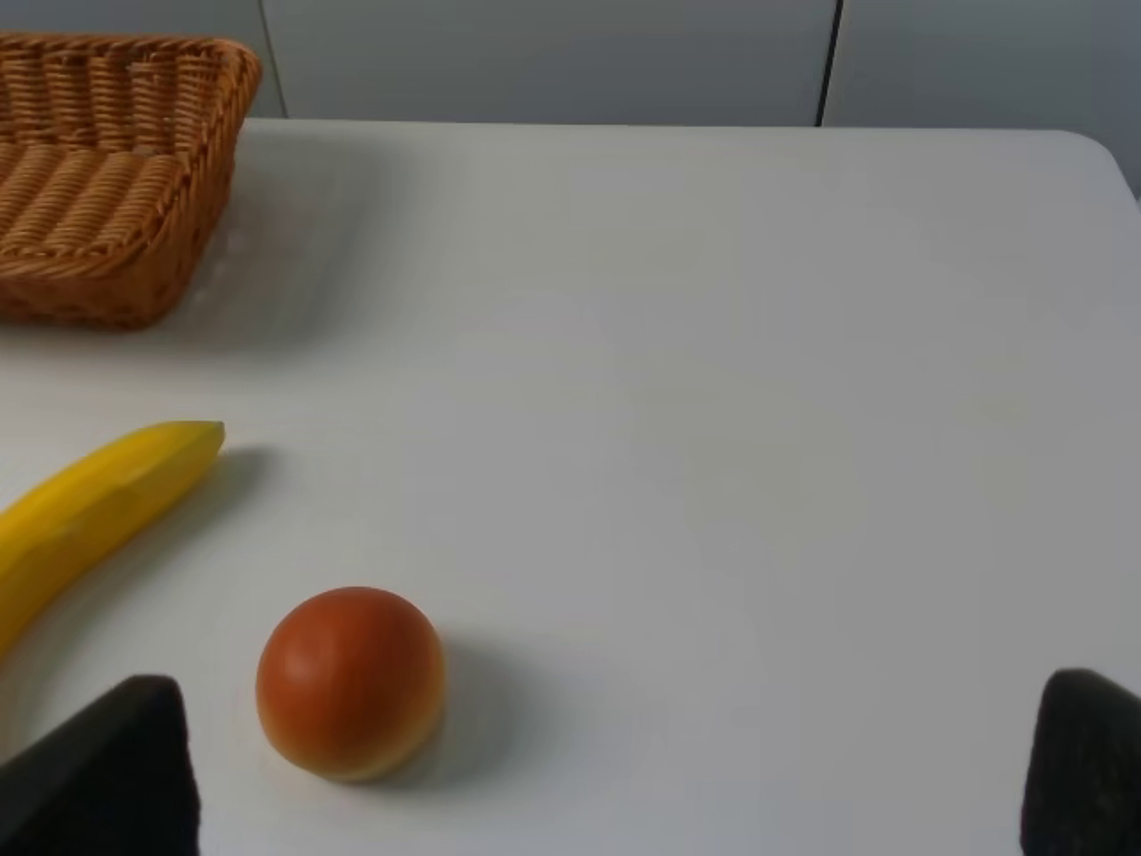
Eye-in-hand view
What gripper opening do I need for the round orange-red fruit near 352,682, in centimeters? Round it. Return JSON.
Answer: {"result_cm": 6}
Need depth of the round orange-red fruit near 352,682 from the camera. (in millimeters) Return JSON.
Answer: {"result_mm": 348}
